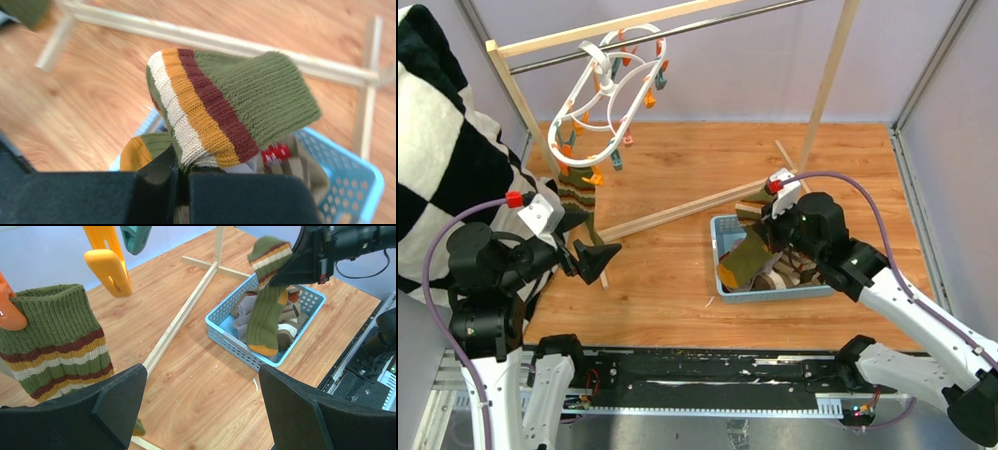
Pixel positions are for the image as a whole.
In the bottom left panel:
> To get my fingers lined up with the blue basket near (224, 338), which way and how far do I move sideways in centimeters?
right: 5.3
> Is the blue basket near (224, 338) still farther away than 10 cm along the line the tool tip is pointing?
yes
